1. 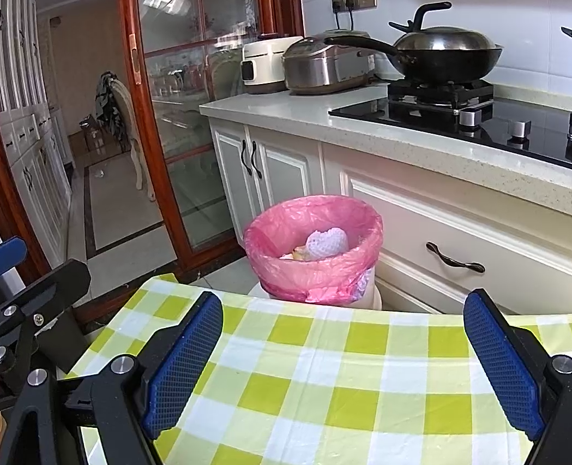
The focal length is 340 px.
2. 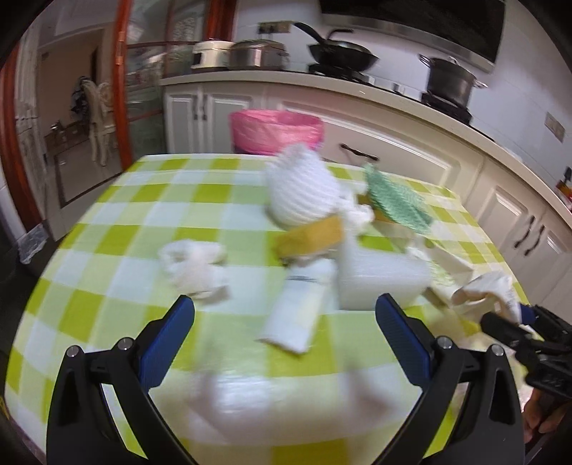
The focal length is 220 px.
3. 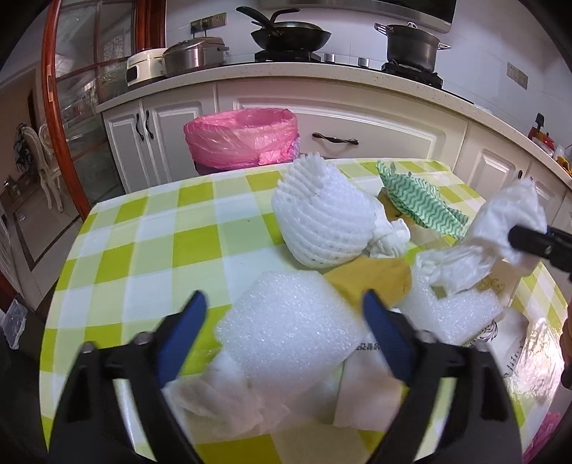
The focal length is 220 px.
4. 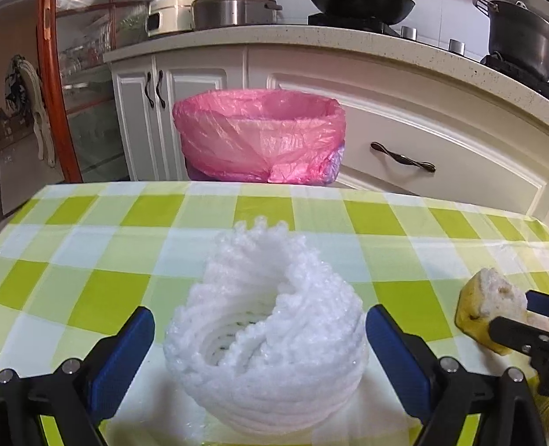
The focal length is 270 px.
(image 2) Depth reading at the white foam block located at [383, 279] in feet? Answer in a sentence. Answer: Its depth is about 0.6 feet.
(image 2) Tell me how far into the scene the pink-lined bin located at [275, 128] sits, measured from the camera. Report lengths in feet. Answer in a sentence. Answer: The depth is 1.4 feet.
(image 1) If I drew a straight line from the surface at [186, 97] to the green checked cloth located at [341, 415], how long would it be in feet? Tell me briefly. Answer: roughly 4.8 feet
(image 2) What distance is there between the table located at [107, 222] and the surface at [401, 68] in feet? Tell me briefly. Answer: Estimated: 4.2 feet.
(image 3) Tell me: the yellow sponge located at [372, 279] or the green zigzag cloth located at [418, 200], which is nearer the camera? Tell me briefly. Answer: The yellow sponge, by the look of it.
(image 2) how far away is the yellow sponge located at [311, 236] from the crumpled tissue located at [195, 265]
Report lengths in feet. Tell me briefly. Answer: Looks like 0.3 feet.
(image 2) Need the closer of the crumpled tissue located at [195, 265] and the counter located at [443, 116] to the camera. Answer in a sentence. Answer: The nearer one is the crumpled tissue.
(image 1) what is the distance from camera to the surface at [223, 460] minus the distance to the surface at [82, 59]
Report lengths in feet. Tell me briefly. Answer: About -12.1 feet.
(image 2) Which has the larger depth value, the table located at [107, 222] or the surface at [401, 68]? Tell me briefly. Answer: The surface at [401, 68], by depth.
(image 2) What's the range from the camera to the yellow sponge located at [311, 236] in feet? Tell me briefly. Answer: Approximately 0.6 feet.
